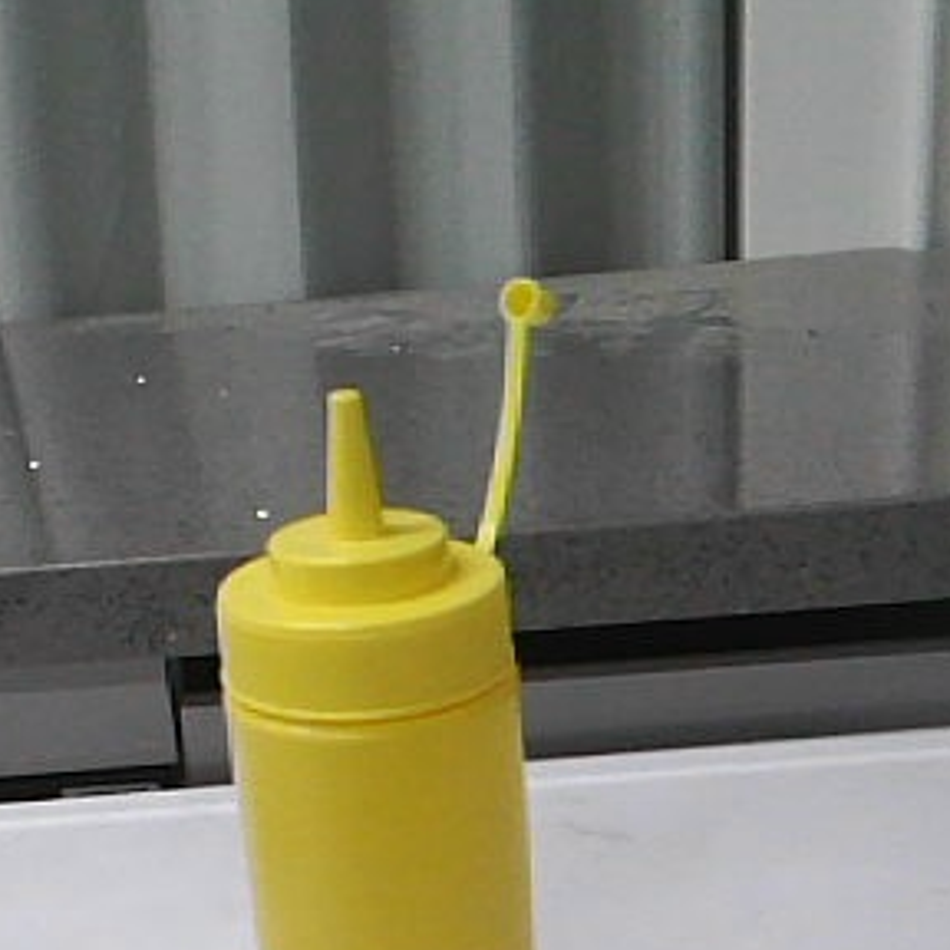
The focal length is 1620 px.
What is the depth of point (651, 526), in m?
0.590
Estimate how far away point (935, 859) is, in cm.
53.3
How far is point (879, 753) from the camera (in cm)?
60.9
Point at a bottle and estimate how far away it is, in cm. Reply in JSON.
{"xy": [371, 684], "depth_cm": 31.4}
